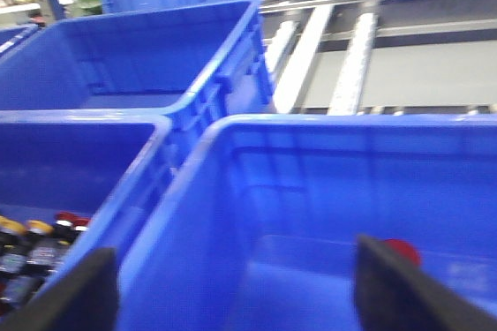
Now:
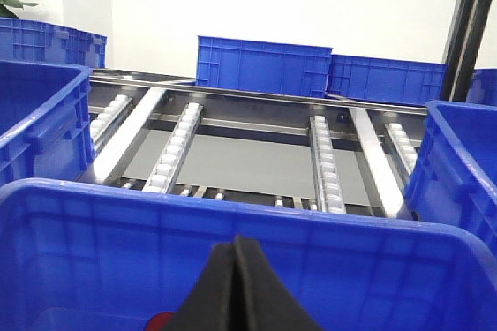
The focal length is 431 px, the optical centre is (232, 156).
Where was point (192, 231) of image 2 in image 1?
[410, 152]
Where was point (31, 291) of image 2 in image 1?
[247, 221]
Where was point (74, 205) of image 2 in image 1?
[277, 137]
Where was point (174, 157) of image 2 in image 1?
[355, 77]
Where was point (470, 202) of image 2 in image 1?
out of view
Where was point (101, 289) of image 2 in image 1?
[311, 217]
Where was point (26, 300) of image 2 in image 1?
[244, 229]
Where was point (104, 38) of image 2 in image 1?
out of view
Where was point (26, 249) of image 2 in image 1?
[238, 183]
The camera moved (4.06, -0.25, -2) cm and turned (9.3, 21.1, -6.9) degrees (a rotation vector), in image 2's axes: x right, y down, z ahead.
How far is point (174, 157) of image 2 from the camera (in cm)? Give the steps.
Match in image 1: (355, 77)
Lens distortion: small
Without the rotation = (355, 77) rotated by (-9.3, -21.1, 6.9) degrees = (196, 155)
Parallax in x = 196 - 174 = 22 px
Pixels from centre = 196 - 232 = -36 px
Depth = (focal length · move right - pixels from centre · move ahead) / parallax = (431 · 4.06 - (-36) · (-2)) / 22 = (1749.86 - 72) / 22 = 1677.86 / 22 = 76.3 cm
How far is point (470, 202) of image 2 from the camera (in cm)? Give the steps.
Match in image 1: out of view, so can't triangulate
Depth by eye ≈ 47.5 cm
